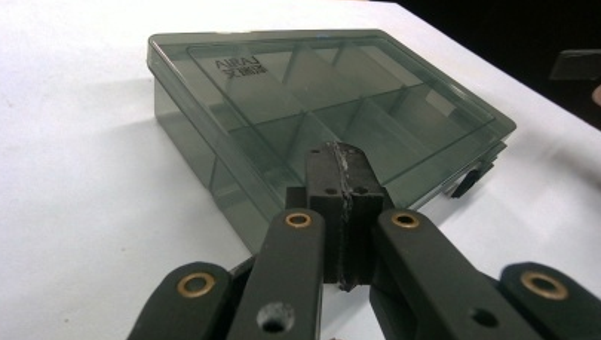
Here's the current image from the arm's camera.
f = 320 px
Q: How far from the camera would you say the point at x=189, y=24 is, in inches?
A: 10.7
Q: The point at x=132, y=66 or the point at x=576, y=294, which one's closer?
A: point at x=576, y=294
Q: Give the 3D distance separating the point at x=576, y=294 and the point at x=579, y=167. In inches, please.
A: 14.5
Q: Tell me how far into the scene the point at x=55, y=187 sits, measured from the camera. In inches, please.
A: 5.3
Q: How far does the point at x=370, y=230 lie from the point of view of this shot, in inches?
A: 3.1
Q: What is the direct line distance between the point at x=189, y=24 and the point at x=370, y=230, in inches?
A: 10.3
